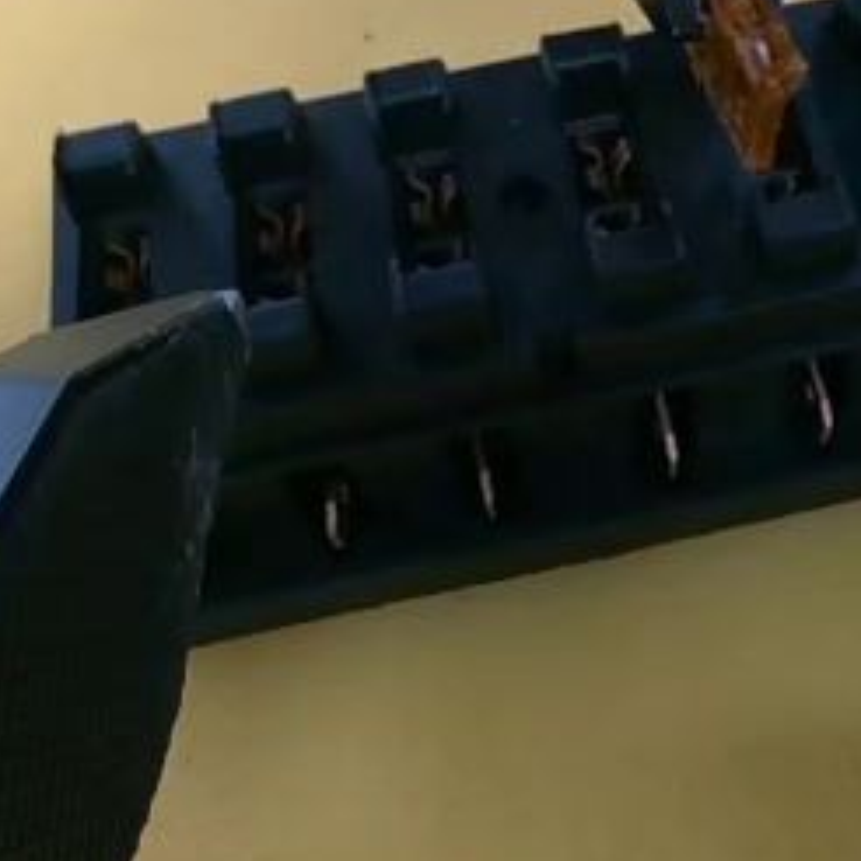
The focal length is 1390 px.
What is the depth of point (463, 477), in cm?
12.7
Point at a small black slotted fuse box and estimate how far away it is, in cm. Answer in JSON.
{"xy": [554, 337], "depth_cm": 11.9}
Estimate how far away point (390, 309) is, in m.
0.121
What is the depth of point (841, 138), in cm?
12.8
